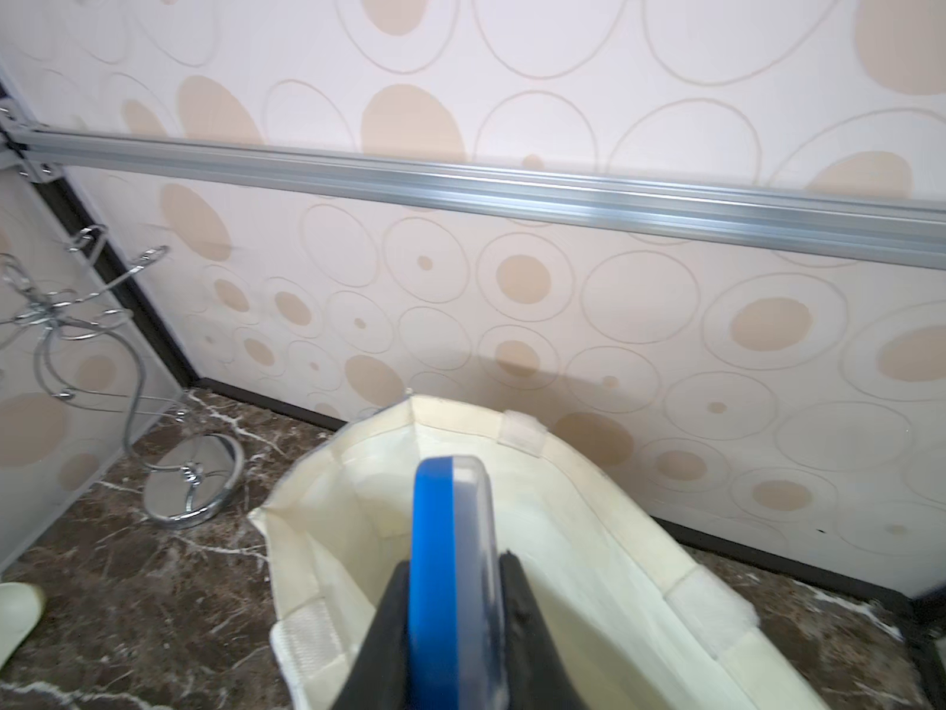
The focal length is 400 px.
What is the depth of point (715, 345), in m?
0.386
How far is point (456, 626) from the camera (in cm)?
6.8
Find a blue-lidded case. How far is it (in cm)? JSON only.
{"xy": [456, 617], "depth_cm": 6.9}
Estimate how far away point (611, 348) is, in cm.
43.2
